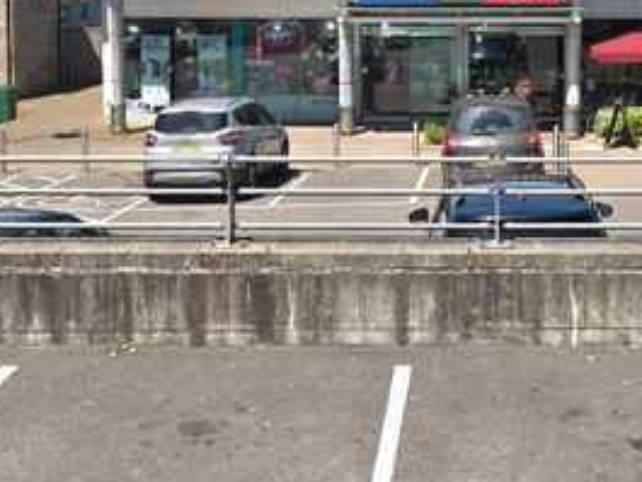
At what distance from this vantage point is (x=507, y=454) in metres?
6.37

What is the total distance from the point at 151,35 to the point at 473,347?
952 inches

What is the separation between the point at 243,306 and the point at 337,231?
86cm

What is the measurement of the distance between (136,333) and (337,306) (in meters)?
1.46

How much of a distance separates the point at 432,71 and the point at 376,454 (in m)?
24.0

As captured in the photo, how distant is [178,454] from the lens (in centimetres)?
669

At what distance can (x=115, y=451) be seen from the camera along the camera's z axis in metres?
6.77

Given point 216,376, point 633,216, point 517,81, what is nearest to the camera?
point 216,376

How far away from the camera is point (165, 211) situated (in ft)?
56.3

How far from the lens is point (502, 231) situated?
28.4 ft

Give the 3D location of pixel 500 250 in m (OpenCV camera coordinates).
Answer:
(1.32, 0.08, 8.28)

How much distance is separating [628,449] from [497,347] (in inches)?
74.4

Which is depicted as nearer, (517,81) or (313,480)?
(313,480)

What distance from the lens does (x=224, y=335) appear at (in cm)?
849

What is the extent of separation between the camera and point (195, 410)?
733 centimetres

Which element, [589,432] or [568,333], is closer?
[589,432]

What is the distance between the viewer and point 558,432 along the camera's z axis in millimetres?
6633

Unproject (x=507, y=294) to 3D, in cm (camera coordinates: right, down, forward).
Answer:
(135, 39, 813)

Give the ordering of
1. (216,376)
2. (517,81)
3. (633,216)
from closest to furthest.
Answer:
(216,376), (633,216), (517,81)

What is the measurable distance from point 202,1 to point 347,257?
75.7 ft

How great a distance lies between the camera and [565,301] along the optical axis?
807cm

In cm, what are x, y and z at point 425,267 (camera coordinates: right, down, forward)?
(76, 19, 823)

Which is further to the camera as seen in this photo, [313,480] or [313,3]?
[313,3]
